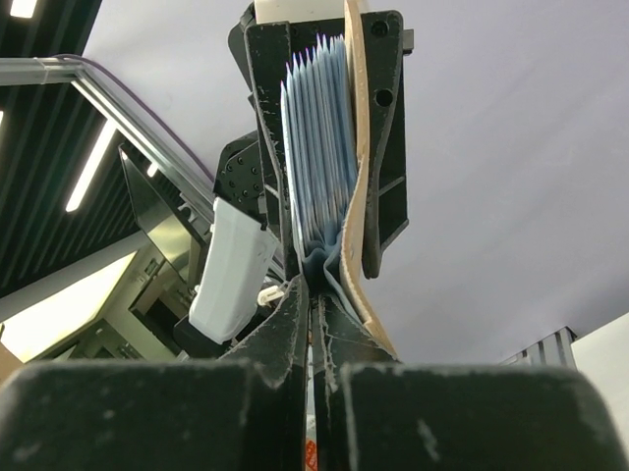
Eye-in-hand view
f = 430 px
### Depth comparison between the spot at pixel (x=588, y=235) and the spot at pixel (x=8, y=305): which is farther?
The spot at pixel (x=8, y=305).

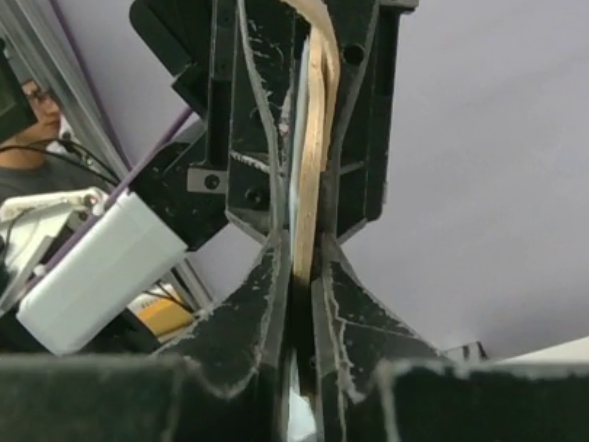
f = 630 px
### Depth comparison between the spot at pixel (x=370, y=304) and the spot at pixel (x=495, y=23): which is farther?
The spot at pixel (x=495, y=23).

